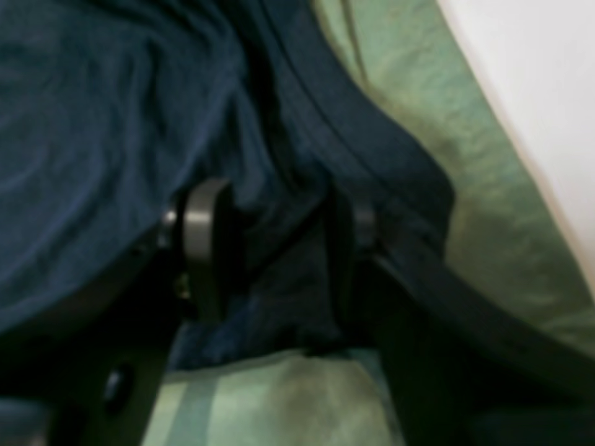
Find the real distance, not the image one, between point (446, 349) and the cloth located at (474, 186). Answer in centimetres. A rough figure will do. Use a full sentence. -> The real-world distance between point (446, 349) and the cloth located at (474, 186) is approximately 7 cm.
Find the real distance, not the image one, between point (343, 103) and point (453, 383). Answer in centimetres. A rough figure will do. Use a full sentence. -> The real-world distance between point (343, 103) and point (453, 383) is approximately 9 cm.
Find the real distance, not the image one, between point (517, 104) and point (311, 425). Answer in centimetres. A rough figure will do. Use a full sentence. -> The real-world distance between point (517, 104) and point (311, 425) is approximately 13 cm.
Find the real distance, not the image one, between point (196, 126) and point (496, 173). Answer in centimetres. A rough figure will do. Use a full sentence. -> The real-world distance between point (196, 126) and point (496, 173) is approximately 11 cm.
